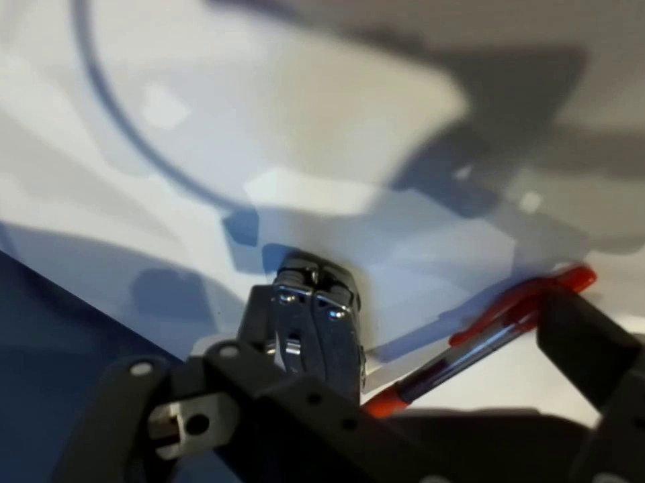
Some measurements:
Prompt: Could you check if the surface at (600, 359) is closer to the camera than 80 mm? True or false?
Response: False.

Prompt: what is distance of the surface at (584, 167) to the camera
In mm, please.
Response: 130 mm.

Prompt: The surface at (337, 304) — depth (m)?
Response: 0.167 m.

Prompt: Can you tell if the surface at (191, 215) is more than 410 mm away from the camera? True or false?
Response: False.

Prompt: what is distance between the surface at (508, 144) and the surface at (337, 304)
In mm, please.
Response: 74 mm.

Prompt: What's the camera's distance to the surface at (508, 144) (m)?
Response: 0.129 m.

